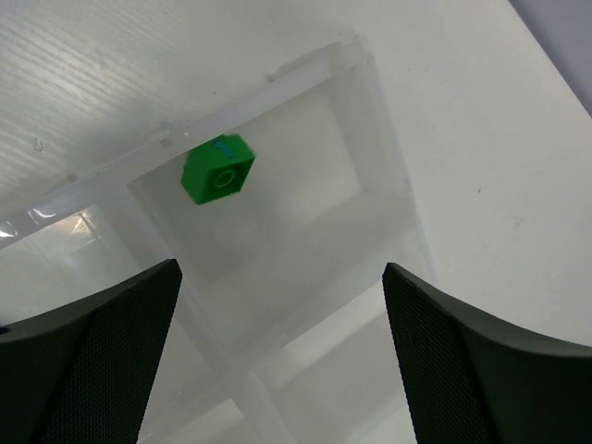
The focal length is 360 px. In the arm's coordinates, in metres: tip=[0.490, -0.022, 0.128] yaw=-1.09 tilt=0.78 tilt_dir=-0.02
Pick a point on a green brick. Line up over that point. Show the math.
Green brick: at (217, 169)
Spot straight below the gripper: (216, 216)
Gap right in the image ≈ -0.005 m
Gap up in the image ≈ 0.034 m
Image right, in the arm's axes = (cos(yaw), sin(yaw)) = (cos(-1.09), sin(-1.09)) = (0.462, -0.887)
Image up, in the arm's axes = (-sin(yaw), cos(yaw)) = (0.887, 0.462)
Move = gap right × image right + gap up × image up = -0.005 × (0.462, -0.887) + 0.034 × (0.887, 0.462) = (0.028, 0.020) m
Goal = tip + move = (0.490, -0.022) + (0.028, 0.020) = (0.518, -0.002) m
Length of the move = √(0.028² + 0.020²) = 0.034 m
Lined up before the move (within 0.02 m)? 0.034 ≥ 0.02, so no
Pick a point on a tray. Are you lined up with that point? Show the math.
Tray: at (393, 185)
Spot straight below the gripper: (216, 216)
Gap right in the image ≈ 0.150 m
Gap up in the image ≈ 0.017 m
Image right, in the arm's axes = (cos(yaw), sin(yaw)) = (cos(-1.09), sin(-1.09)) = (0.462, -0.887)
Image up, in the arm's axes = (-sin(yaw), cos(yaw)) = (0.887, 0.462)
Move = gap right × image right + gap up × image up = 0.150 × (0.462, -0.887) + 0.017 × (0.887, 0.462) = (0.084, -0.125) m
Goal = tip + move = (0.490, -0.022) + (0.084, -0.125) = (0.574, -0.147) m
Length of the move = √(0.084² + (-0.125)²) = 0.151 m
Lined up (within 0.02 m)? 0.151 ≥ 0.02, so no
